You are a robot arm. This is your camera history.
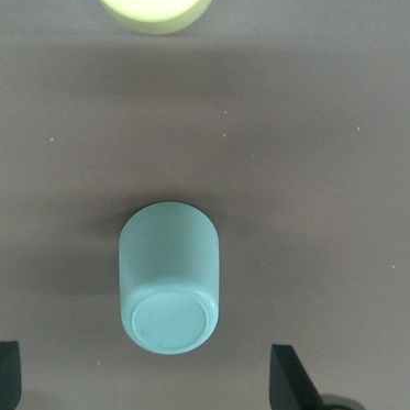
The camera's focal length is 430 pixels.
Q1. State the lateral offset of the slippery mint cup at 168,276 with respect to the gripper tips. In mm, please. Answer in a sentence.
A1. Centering the tool tip on the slippery mint cup at 168,276 calls for a sideways translation of 7 mm to the right.

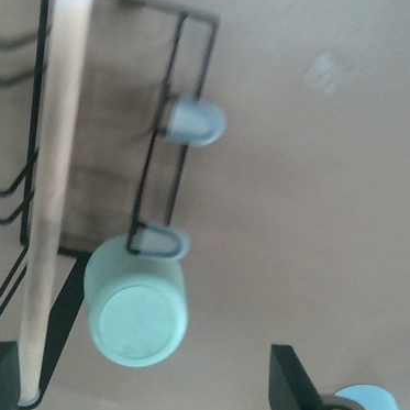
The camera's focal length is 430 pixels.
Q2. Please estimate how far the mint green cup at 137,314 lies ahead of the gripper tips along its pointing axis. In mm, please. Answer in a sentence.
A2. Projected onto the approach axis, the distance from the fingertips to the mint green cup at 137,314 comes to 55 mm.

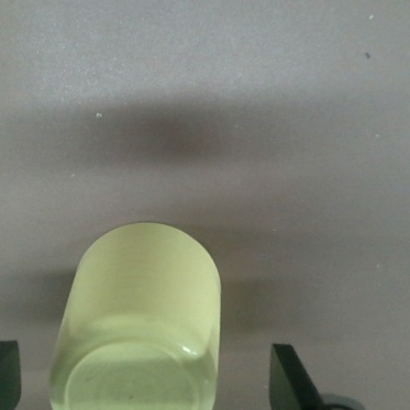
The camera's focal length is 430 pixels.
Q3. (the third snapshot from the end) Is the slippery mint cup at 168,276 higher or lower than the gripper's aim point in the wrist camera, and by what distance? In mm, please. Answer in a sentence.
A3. The up/down offset of the slippery mint cup at 168,276 from the tool axis, in the tool frame, is 8 mm up.

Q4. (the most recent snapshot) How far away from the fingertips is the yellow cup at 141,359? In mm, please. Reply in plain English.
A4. Straight-line range from the fingertips to the yellow cup at 141,359: 31 mm.

